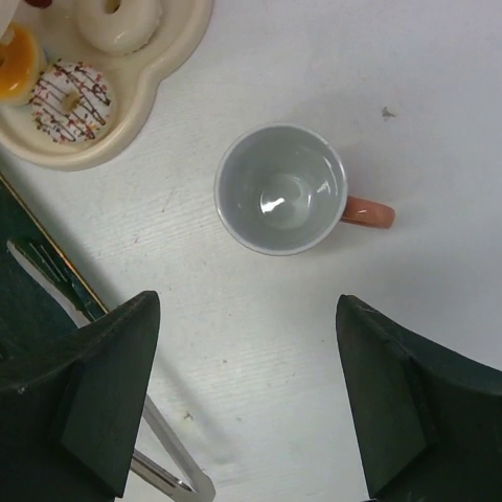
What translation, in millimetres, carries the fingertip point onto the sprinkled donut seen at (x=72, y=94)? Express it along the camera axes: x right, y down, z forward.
(-146, -145, 184)
